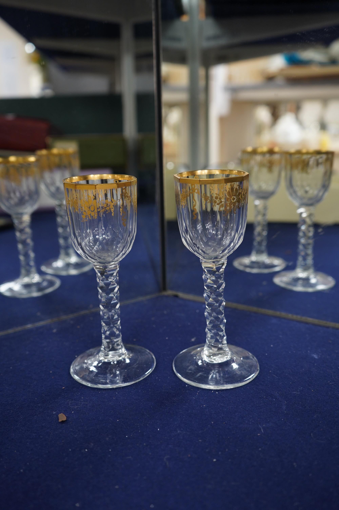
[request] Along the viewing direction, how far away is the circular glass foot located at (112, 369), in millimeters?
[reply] Somewhere near 481 mm.
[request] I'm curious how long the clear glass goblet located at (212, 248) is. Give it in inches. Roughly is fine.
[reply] Approximately 6 in.
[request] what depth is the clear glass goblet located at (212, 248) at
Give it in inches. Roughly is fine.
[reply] Looks like 18 in.
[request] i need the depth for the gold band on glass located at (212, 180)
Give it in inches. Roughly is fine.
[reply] Estimated at 17 in.
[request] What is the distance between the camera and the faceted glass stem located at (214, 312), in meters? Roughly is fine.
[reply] Around 0.47 m.
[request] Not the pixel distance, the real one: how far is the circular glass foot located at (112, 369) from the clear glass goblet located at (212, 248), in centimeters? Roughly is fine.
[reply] Roughly 12 cm in a straight line.
